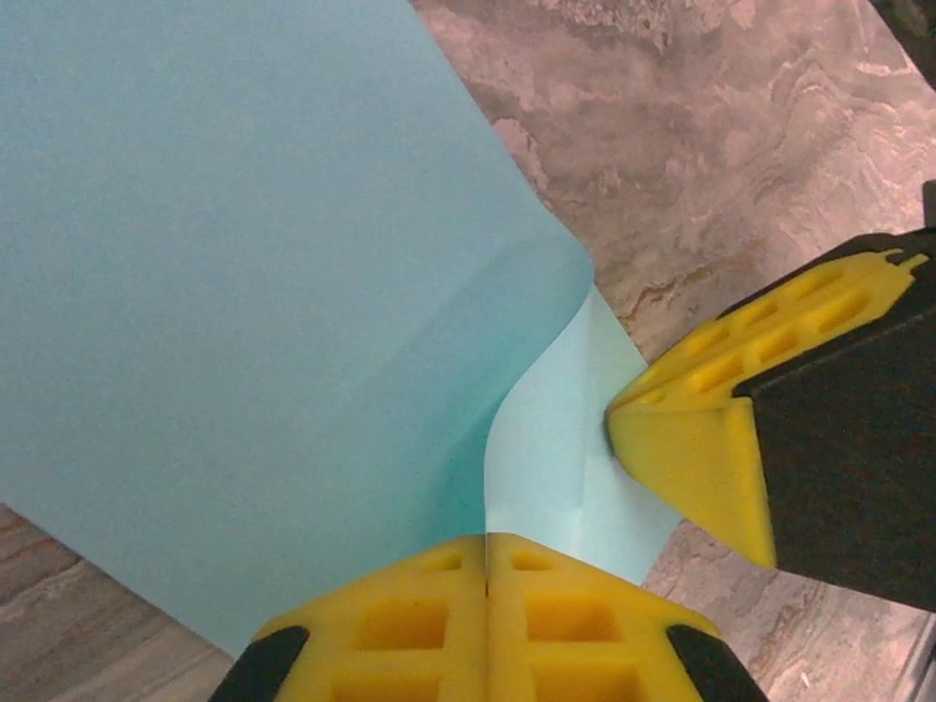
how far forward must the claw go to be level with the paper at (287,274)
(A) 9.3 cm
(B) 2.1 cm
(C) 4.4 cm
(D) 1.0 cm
(B)
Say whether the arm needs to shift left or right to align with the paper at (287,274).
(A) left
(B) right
(A)
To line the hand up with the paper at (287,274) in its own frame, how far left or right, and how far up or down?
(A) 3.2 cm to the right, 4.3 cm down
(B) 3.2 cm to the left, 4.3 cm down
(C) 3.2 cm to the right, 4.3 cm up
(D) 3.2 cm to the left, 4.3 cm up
(D)
